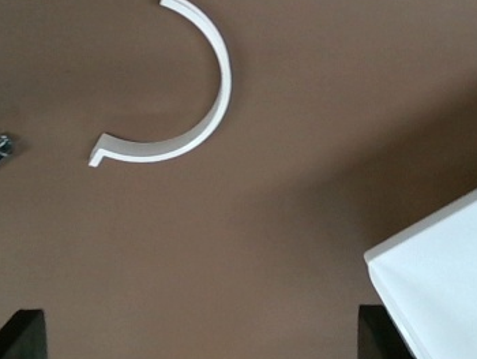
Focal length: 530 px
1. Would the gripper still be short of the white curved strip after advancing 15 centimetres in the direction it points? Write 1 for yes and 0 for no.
1
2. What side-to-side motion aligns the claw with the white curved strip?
Left 10.4 centimetres.
